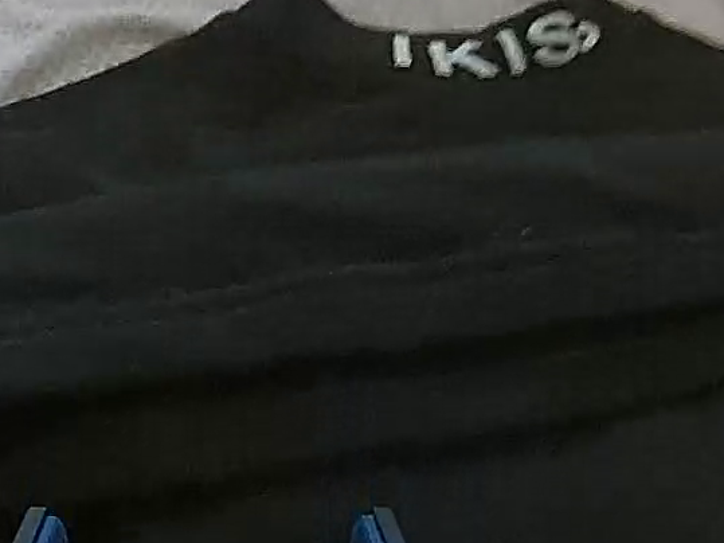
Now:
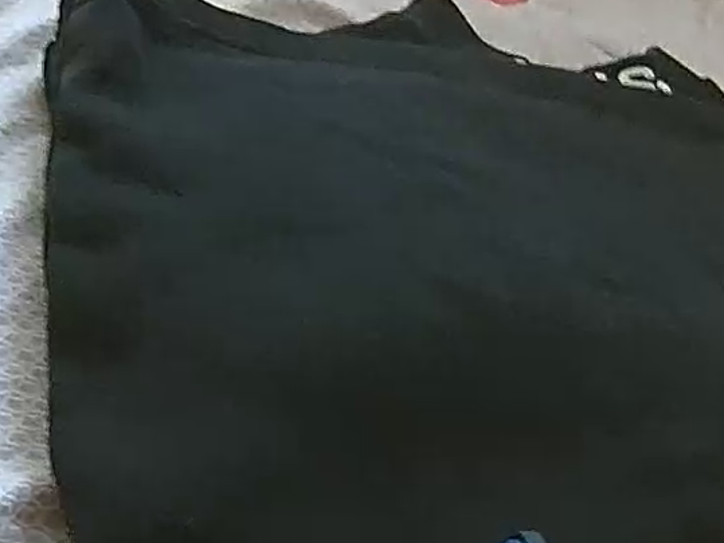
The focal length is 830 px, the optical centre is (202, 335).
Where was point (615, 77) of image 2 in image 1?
[525, 34]
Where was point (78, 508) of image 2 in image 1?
out of view
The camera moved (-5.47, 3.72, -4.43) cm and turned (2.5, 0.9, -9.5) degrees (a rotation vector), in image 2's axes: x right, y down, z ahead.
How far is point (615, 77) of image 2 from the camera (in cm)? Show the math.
In image 1: (525, 34)
Lens distortion: too large to triangulate
Depth ≈ 31.3 cm
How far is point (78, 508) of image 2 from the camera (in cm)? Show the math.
In image 1: out of view, so can't triangulate
Depth ≈ 14.5 cm
